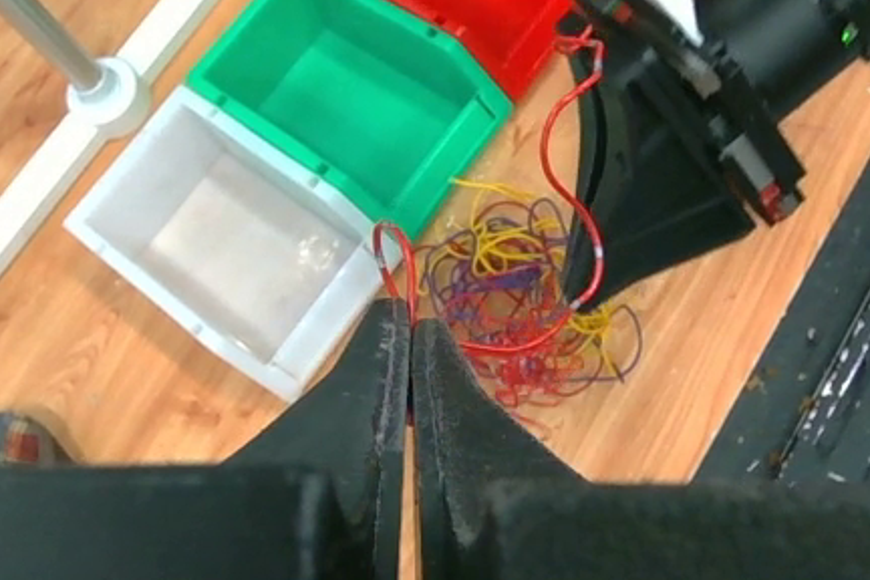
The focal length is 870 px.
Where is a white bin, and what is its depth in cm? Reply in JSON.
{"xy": [218, 226], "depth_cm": 62.2}
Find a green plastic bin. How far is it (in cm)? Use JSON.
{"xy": [331, 71], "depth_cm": 64.9}
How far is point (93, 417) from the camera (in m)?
0.591
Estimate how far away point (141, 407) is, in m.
0.586
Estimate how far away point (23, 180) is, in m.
0.642
